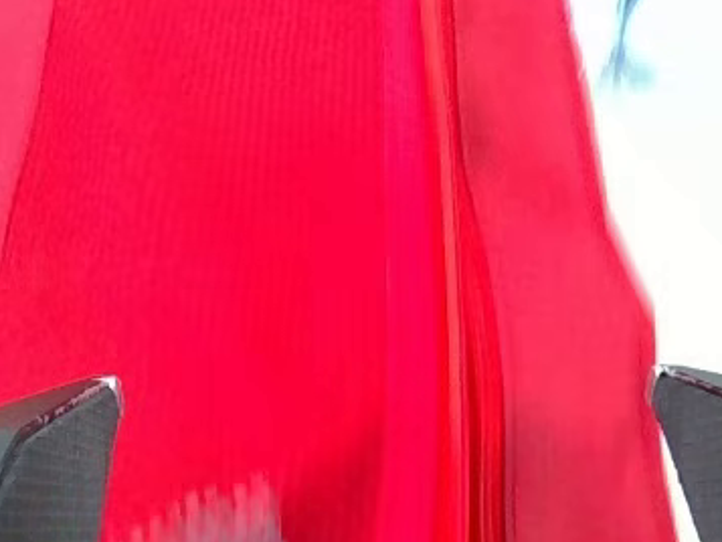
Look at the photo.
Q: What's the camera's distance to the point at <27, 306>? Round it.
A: I'd say 0.16 metres.
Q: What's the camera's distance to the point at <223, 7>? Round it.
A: I'd say 0.21 metres.
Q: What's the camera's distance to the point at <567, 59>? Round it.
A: I'd say 0.21 metres.
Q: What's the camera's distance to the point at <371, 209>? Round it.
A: I'd say 0.17 metres.
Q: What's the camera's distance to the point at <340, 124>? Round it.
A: I'd say 0.19 metres.
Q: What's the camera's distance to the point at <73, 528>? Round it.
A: I'd say 0.08 metres.
